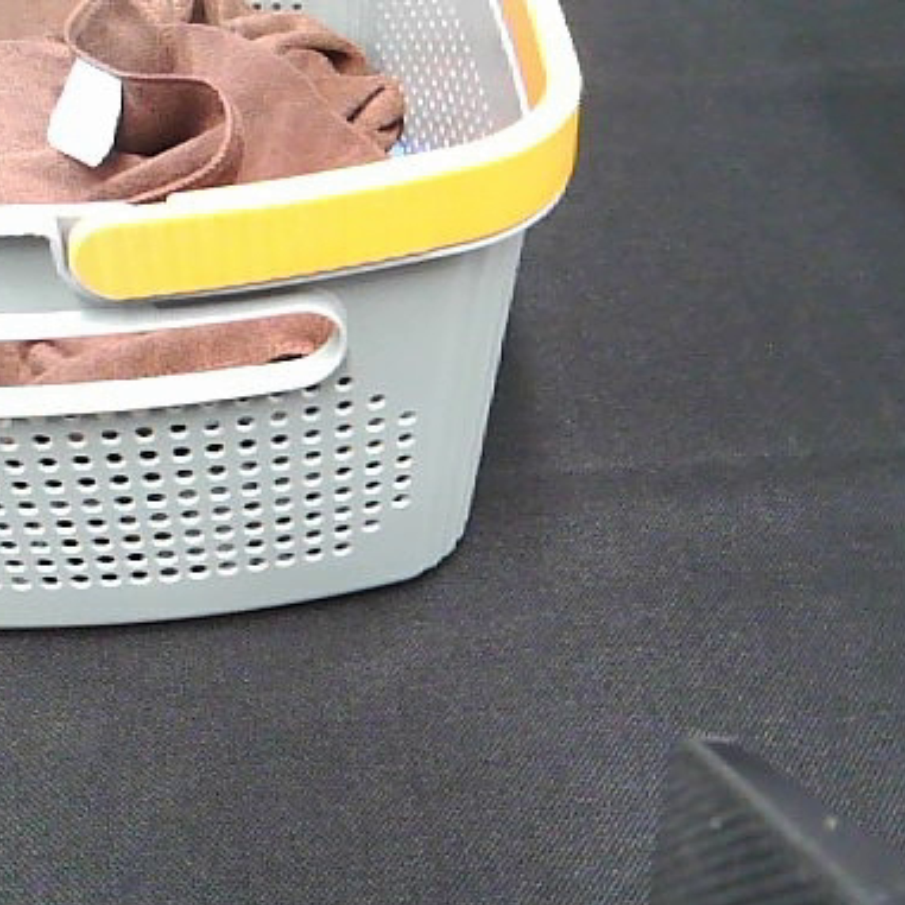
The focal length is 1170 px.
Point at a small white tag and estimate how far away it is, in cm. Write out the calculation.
Location: (84, 110)
Edge pixels: (71, 154), (109, 69)
Apparent span = √((109 - 71)² + (154 - 69)²) = 93 px
Real span ≈ 3.4 cm
Distance = focal length · real span / apparent span = 1170 · 3.4 / 93 = 42.8 cm
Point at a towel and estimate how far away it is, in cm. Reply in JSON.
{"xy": [191, 119], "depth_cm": 44.8}
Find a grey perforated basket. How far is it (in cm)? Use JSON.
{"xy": [143, 476], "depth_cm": 36.2}
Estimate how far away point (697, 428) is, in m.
0.489
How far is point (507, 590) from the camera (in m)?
0.437
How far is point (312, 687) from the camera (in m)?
0.410
